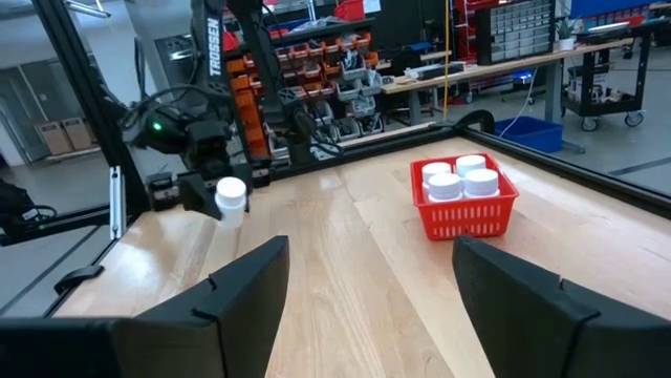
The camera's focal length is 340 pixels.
Q1. Before I do anything, I need to know how wide the bottle at (232,188) is.
A. 0.064 m
B. 0.039 m
A1. B

Q2. How far is the basket at (476,216) located from the bottle at (232,188)?
A. 0.307 m
B. 0.655 m
A2. A

Q3. Need the bottle at (232,188)'s length.
A. 0.038 m
B. 0.068 m
C. 0.022 m
A3. B

Q4. How far into the scene is the basket at (476,216), counting from the camera?
A. 0.551 m
B. 0.275 m
C. 0.389 m
A4. C

